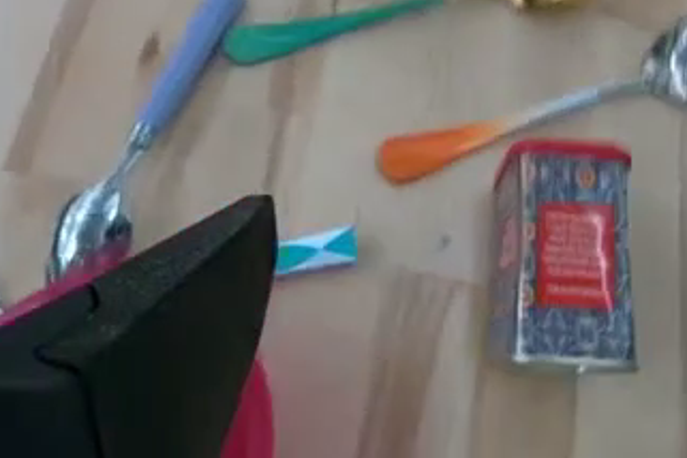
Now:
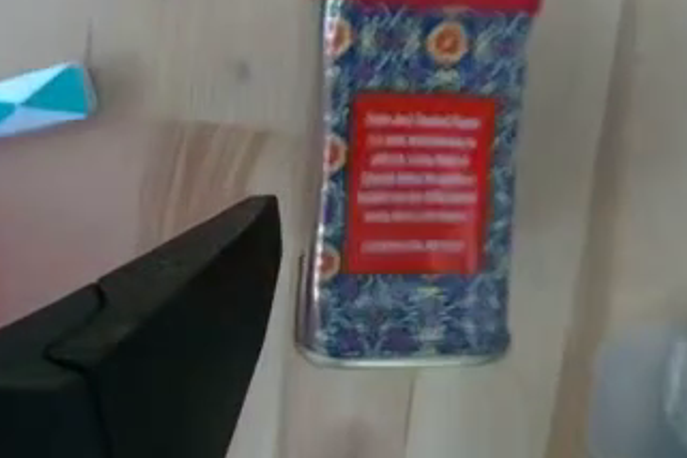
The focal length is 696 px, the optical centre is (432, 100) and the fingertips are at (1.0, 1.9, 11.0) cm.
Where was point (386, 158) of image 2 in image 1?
[557, 237]
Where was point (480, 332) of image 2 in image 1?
[619, 346]
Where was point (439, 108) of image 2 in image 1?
[584, 211]
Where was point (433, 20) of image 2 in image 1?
[576, 163]
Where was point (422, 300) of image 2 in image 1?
[583, 326]
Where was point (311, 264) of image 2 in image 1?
[517, 298]
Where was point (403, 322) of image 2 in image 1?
[573, 337]
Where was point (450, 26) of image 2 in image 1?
[585, 166]
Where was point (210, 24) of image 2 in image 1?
[426, 212]
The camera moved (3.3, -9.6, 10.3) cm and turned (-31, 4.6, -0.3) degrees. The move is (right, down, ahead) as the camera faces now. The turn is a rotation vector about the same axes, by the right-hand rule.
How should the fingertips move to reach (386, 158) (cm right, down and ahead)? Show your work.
Match in image 1: (557, 237)
Lens distortion: small
Without the rotation = (557, 237) rotated by (31, -4.6, 0.3) degrees = (503, -150)
Disparity in y = -150 - 158 = -308 px
Pixels from centre = -150 - 100 = -250 px
Depth = (focal length * move down - pixels from centre * move ahead) / disparity = (696 * (-9.6) - (-250) * 10.3) / (-308) = (-6681.6 - (-2575)) / (-308) = -4106.6 / (-308) = 13.3 cm
Right of the camera = (x - centre x) * depth / focal length = (386 - 432) * 13.3 / 696 = -0.9 cm
Down from the camera = (y - centre y) * depth / focal length = (158 - 100) * 13.3 / 696 = 1.1 cm
Offset = (right, down, depth) - fingertips = (-0.9, 1.1, 13.3) - (1.0, 1.9, 11.0) = (-1.9, -0.8, 2.3) cm
Between the fingers? no
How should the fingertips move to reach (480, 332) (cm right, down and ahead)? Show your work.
Match in image 1: (619, 346)
Lens distortion: small
Without the rotation = (619, 346) rotated by (31, -4.6, 0.3) degrees = (553, -42)
Disparity in y = -42 - 332 = -374 px
Pixels from centre = -42 - 100 = -142 px
Depth = (focal length * move down - pixels from centre * move ahead) / disparity = (696 * (-9.6) - (-142) * 10.3) / (-374) = (-6681.6 - (-1462.6)) / (-374) = -5219 / (-374) = 14.0 cm
Right of the camera = (x - centre x) * depth / focal length = (480 - 432) * 14.0 / 696 = 1.0 cm
Down from the camera = (y - centre y) * depth / focal length = (332 - 100) * 14.0 / 696 = 4.7 cm
Offset = (right, down, depth) - fingertips = (1.0, 4.7, 14.0) - (1.0, 1.9, 11.0) = (0.0, 2.8, 3.0) cm
Between the fingers? no
